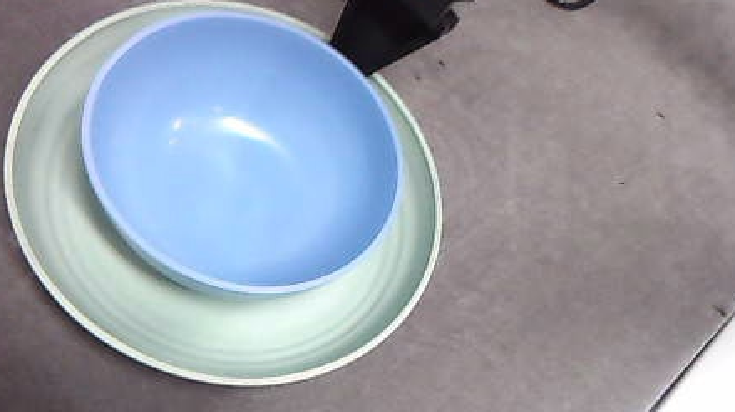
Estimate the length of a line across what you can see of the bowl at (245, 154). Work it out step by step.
True size ~ 15.5 cm
Edges: (84, 153), (400, 153)
Apparent size = 400 - 84 = 316 px
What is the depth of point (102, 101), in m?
0.363
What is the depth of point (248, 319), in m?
0.380
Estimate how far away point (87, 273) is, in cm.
37.2
